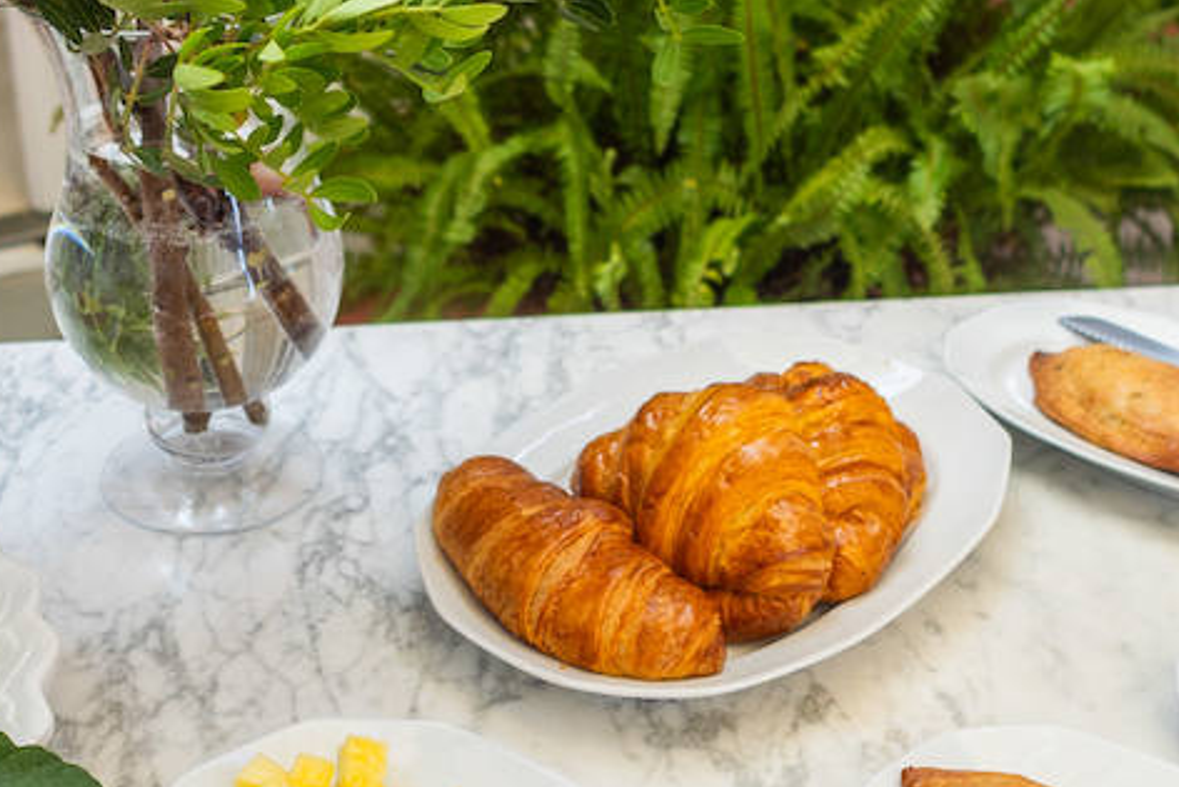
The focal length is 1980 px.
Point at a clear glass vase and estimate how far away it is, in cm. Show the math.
Position in the image: (186, 318)
Endpoints: (103, 56), (251, 525)
Apparent span = sqrt((251 - 103)**2 + (525 - 56)**2) = 492 px
Physical span ~ 19.1 cm
Depth = focal length * physical span / apparent span = 1980 * 19.1 / 492 = 76.9 cm
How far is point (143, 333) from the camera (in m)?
0.77
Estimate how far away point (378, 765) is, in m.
0.67
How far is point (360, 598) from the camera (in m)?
0.81
